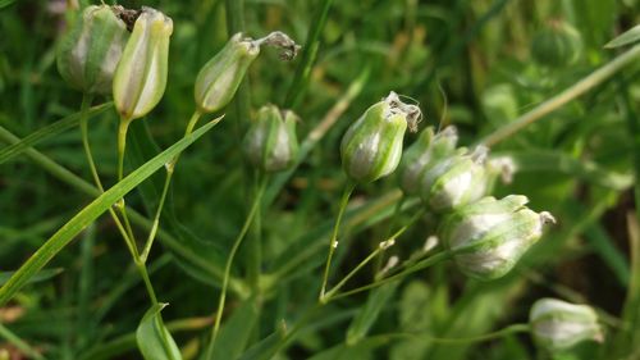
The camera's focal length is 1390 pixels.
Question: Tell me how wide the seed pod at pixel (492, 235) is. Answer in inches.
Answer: About 0.4 in

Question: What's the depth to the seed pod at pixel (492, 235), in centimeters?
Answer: About 16.1 cm

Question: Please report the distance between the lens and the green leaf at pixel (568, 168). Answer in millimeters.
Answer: About 209 mm

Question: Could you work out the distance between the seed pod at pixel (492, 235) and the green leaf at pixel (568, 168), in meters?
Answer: About 0.053 m

